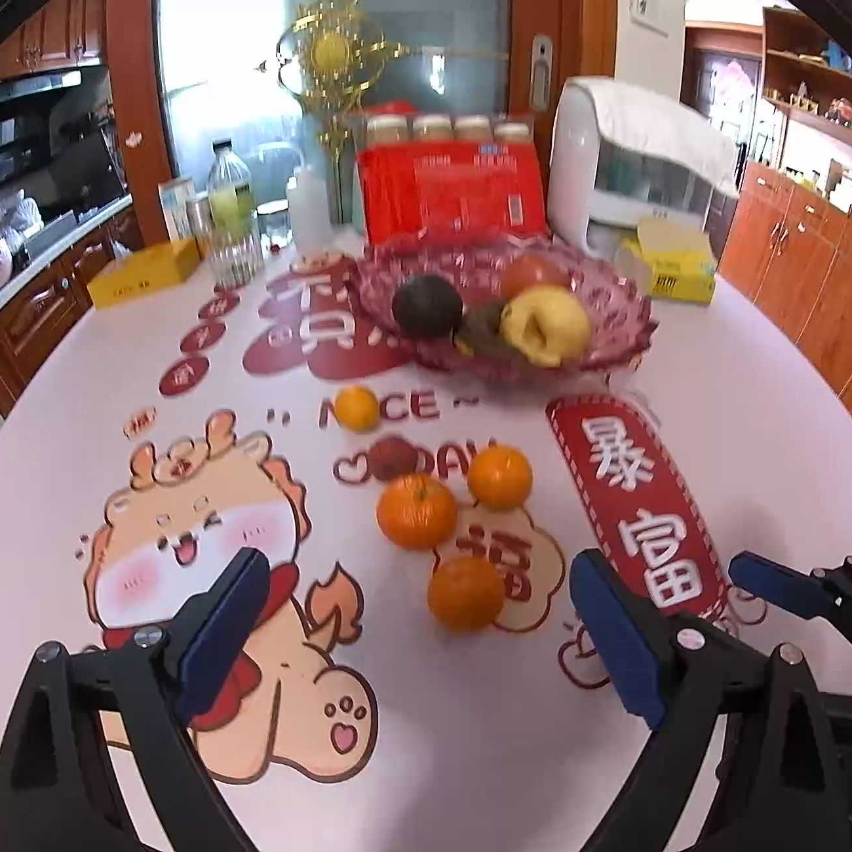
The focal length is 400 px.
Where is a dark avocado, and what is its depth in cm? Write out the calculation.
Position in the image: (428, 306)
Endpoints: (390, 307), (464, 307)
Span in the image = 464 - 390 = 74 px
Real span ≈ 5.8 cm
Distance from the camera = focal length · real span / span in the image = 400 · 5.8 / 74 = 31.4 cm
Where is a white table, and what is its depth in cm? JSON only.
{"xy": [483, 753], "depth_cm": 15.4}
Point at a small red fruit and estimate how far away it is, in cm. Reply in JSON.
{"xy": [392, 459], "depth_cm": 24.9}
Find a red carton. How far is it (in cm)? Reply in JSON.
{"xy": [451, 191], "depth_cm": 46.3}
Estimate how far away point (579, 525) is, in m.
0.241
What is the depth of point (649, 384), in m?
0.336
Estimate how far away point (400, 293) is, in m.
0.295
